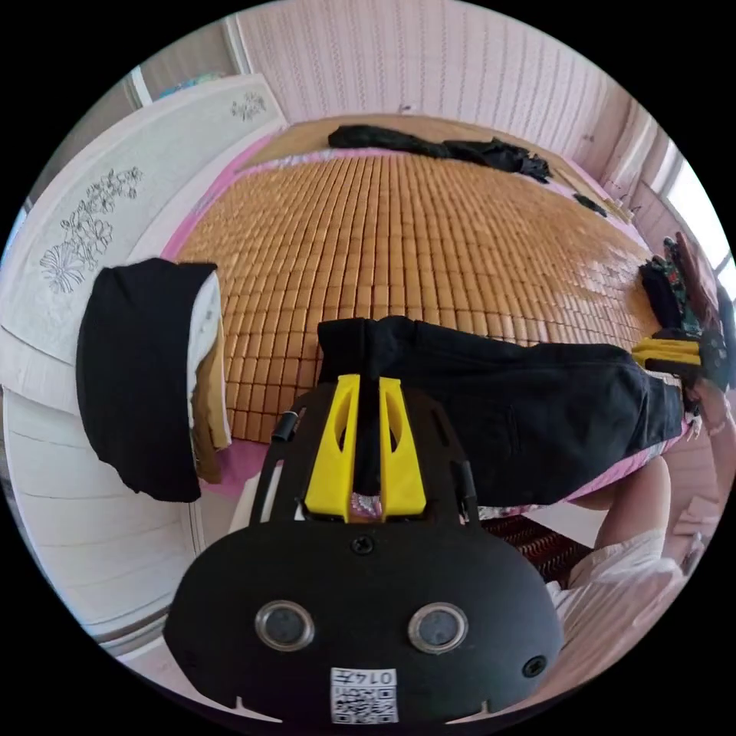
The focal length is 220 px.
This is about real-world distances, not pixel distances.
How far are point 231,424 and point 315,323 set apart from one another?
0.684 ft

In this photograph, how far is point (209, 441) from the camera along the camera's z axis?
259mm

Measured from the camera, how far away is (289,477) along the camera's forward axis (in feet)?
0.22

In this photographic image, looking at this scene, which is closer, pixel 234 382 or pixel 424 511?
pixel 424 511

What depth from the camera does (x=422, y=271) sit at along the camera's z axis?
35.0cm

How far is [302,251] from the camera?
380 mm

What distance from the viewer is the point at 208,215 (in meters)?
0.48

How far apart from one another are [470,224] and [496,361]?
34.9cm

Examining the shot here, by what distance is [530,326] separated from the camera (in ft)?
1.02

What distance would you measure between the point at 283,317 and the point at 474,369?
0.31 metres

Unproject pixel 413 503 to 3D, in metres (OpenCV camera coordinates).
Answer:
(0.014, 0.041, 0.061)

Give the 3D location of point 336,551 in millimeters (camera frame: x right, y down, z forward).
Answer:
(-9, 45, 44)

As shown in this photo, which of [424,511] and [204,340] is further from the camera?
[204,340]

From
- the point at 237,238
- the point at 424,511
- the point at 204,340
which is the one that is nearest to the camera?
the point at 424,511

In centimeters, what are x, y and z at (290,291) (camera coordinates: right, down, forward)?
(-14.2, -14.8, 35.0)

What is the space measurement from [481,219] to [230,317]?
59.3cm

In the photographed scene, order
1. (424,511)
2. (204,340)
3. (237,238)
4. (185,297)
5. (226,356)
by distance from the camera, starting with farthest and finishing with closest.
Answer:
(237,238)
(226,356)
(204,340)
(185,297)
(424,511)

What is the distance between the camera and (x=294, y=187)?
0.48 meters

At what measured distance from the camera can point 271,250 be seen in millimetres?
391

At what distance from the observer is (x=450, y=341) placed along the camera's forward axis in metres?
0.28

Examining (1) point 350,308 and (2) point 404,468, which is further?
(1) point 350,308

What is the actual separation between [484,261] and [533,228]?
27.8 cm

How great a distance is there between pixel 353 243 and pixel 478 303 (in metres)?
0.26
